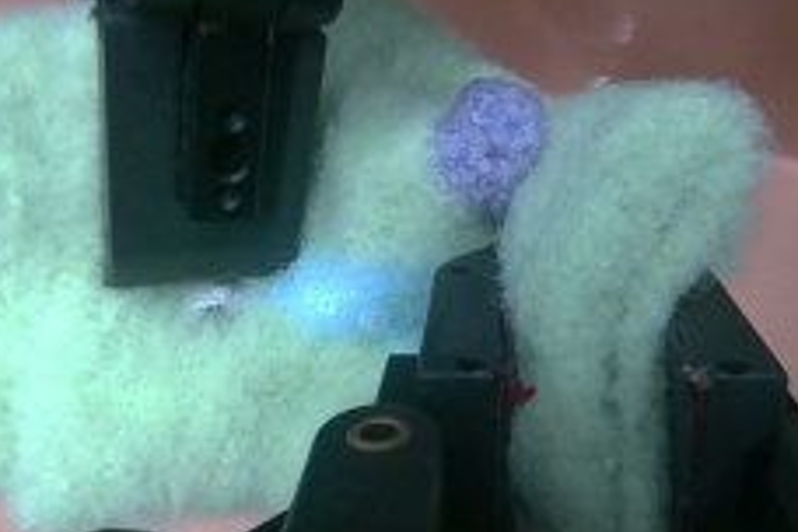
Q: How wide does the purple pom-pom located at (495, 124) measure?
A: 14mm
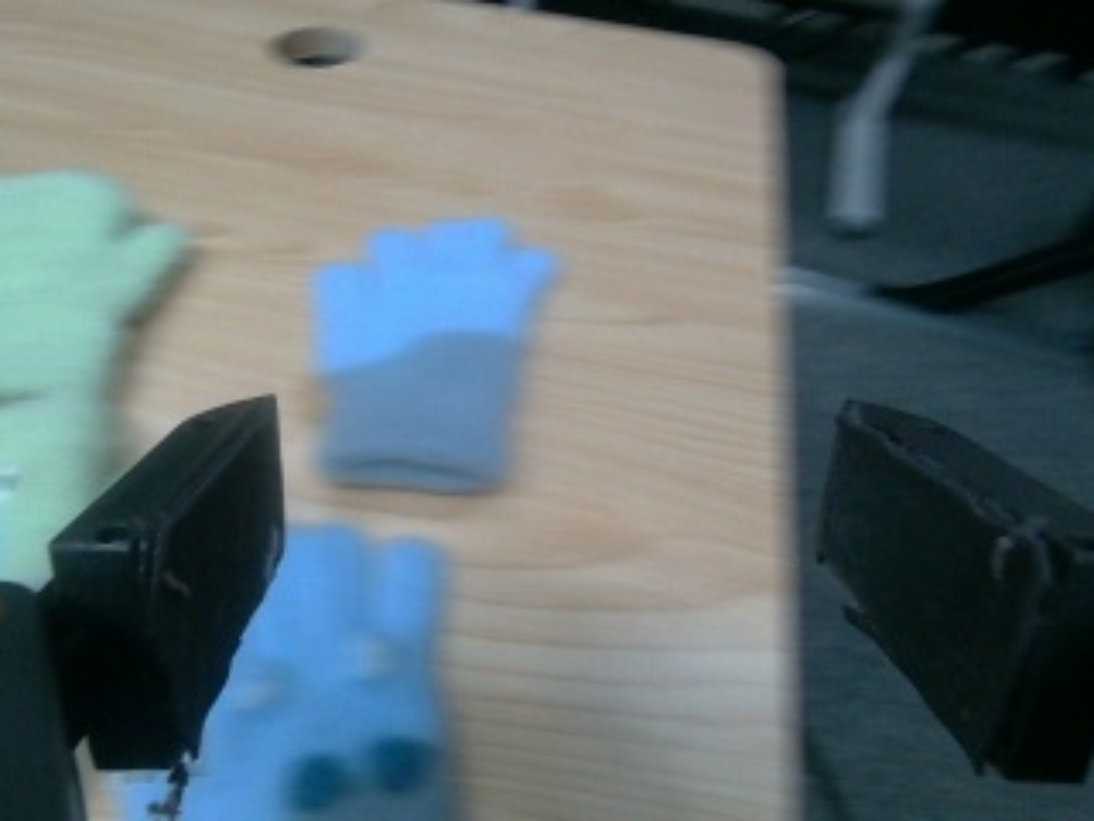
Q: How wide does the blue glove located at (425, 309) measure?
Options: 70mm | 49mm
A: 70mm
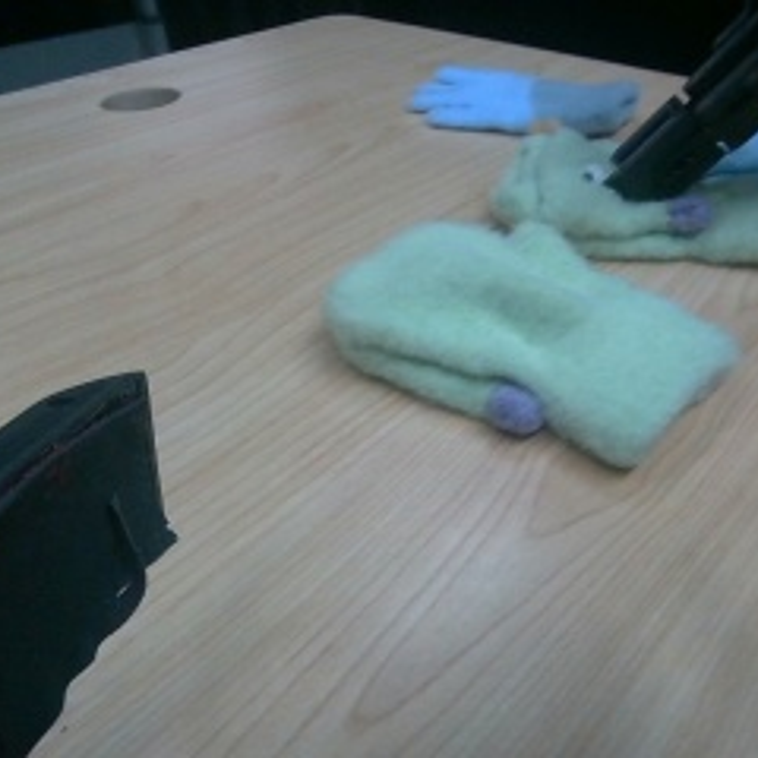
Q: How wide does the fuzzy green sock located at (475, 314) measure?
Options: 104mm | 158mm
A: 104mm
